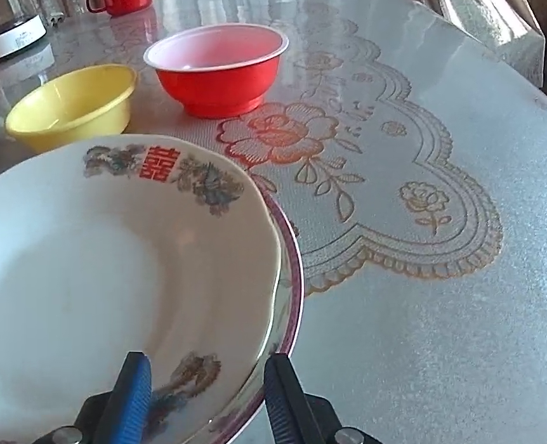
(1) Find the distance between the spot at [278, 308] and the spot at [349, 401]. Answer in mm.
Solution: Best guess: 55mm.
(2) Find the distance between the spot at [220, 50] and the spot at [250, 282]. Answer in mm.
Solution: Best guess: 258mm.
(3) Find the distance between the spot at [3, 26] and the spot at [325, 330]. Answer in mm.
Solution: Best guess: 713mm.
